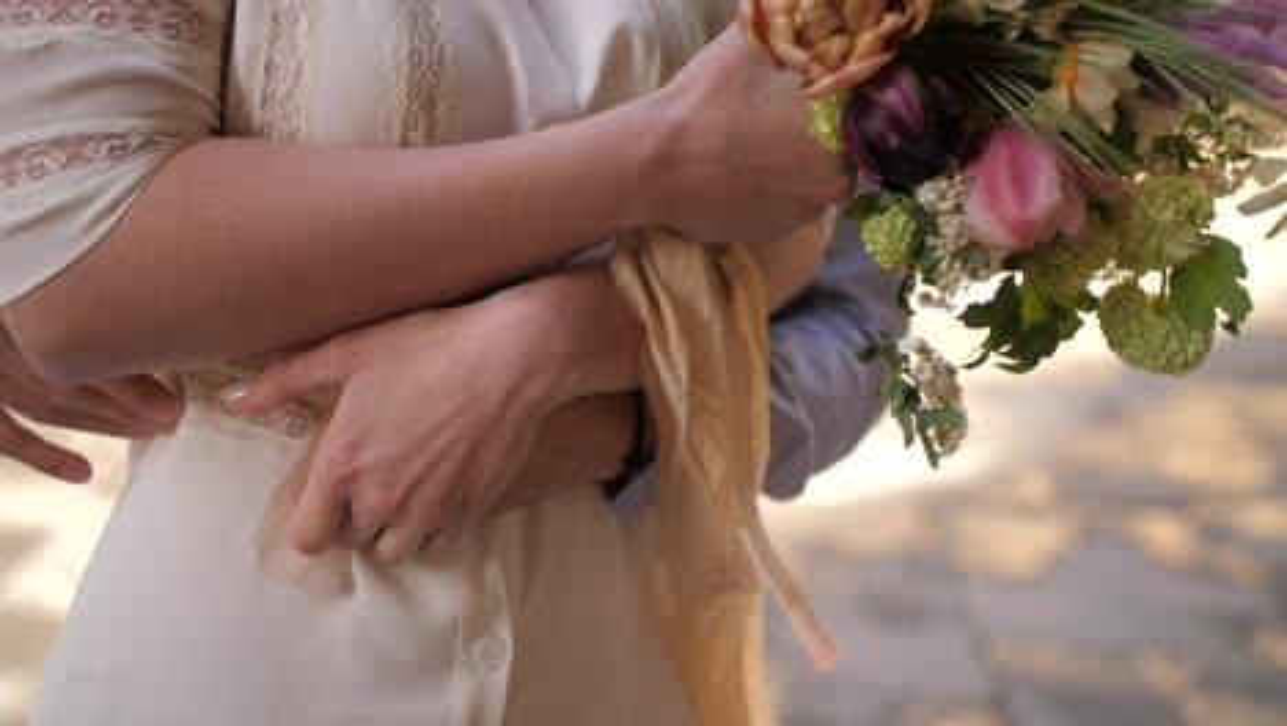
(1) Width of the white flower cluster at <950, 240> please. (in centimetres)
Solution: about 3.3 centimetres
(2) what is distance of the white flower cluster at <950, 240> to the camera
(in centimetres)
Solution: about 115.9 centimetres
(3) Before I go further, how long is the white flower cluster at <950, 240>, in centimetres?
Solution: about 6.5 centimetres
